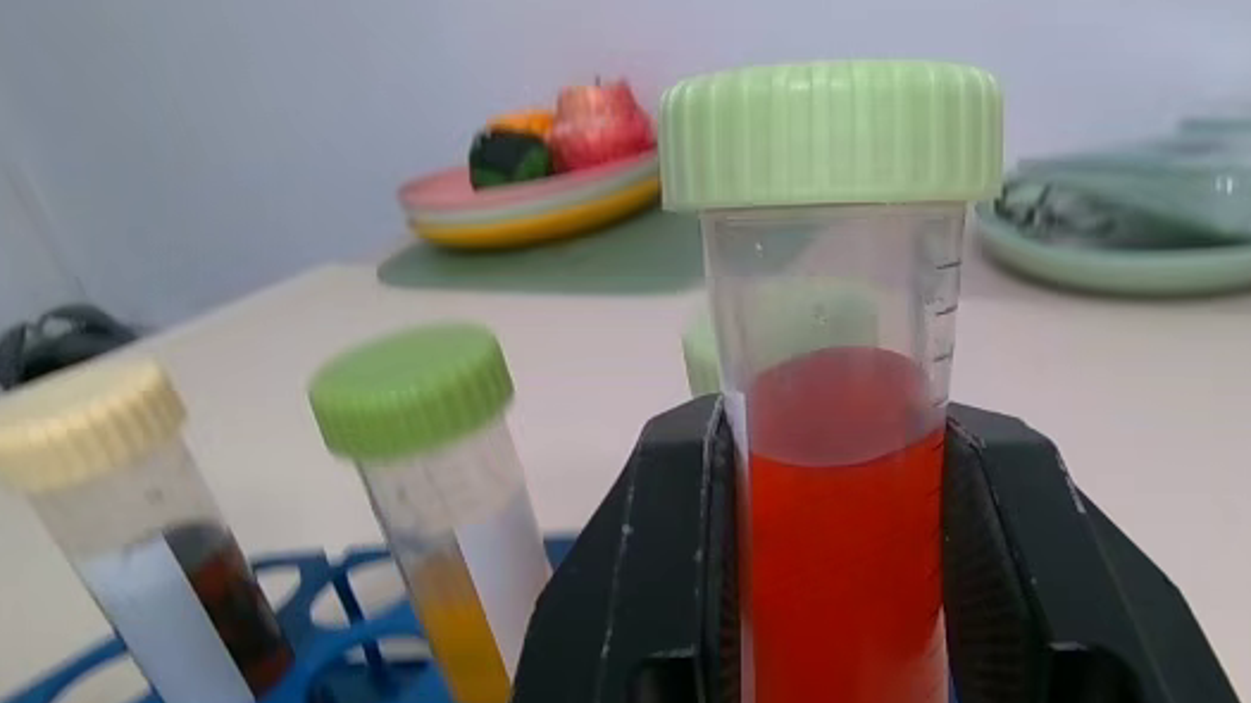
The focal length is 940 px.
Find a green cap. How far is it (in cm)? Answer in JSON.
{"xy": [401, 394], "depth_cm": 15.0}
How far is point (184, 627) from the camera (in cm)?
18.3
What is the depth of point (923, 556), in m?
0.095
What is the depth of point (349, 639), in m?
0.209
